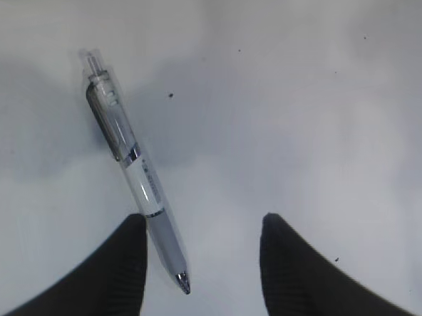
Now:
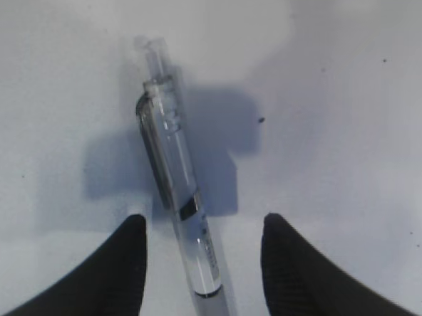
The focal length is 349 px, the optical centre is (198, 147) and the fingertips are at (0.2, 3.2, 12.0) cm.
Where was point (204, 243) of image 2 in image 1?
[147, 178]
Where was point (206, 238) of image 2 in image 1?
[148, 175]
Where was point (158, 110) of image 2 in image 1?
[101, 92]
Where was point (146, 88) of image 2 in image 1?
[91, 80]
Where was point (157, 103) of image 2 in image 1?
[100, 88]
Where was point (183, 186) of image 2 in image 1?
[126, 142]
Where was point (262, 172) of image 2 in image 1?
[176, 133]
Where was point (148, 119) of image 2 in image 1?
[95, 100]
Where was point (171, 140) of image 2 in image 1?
[113, 111]
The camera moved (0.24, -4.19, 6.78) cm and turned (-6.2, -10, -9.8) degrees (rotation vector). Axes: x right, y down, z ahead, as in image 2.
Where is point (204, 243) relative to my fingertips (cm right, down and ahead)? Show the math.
In image 1: (147, 178)
Lens distortion: small
With the camera's turn undone = (147, 178) rotated by (6.2, 10, 9.8) degrees = (207, 136)
Disparity in y = 136 - 243 = -107 px
Pixels from centre = 136 - 147 = -11 px
Depth = (focal length * move down - pixels from centre * move ahead) / disparity = (349 * (-4.19) - (-11) * 6.78) / (-107) = (-1462.31 - (-74.58)) / (-107) = -1387.73 / (-107) = 13.0 cm
Right of the camera = (x - centre x) * depth / focal length = (204 - 198) * 13.0 / 349 = 0.2 cm
Down from the camera = (y - centre y) * depth / focal length = (243 - 147) * 13.0 / 349 = 3.6 cm
Offset = (right, down, depth) - fingertips = (0.2, 3.6, 13.0) - (0.2, 3.2, 12.0) = (0.0, 0.4, 1.0) cm
If I closed now, would that point be between the fingertips? maybe
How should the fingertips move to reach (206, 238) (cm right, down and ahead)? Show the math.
In image 1: (148, 175)
Lens distortion: small
With the camera's turn undone = (148, 175) rotated by (6.2, 10, 9.8) degrees = (208, 134)
Disparity in y = 134 - 238 = -104 px
Pixels from centre = 134 - 147 = -13 px
Depth = (focal length * move down - pixels from centre * move ahead) / disparity = (349 * (-4.19) - (-13) * 6.78) / (-104) = (-1462.31 - (-88.14)) / (-104) = -1374.17 / (-104) = 13.2 cm
Right of the camera = (x - centre x) * depth / focal length = (206 - 198) * 13.2 / 349 = 0.3 cm
Down from the camera = (y - centre y) * depth / focal length = (238 - 147) * 13.2 / 349 = 3.4 cm
Offset = (right, down, depth) - fingertips = (0.3, 3.4, 13.2) - (0.2, 3.2, 12.0) = (0.1, 0.2, 1.2) cm
If I closed now, would that point be between the fingertips? maybe
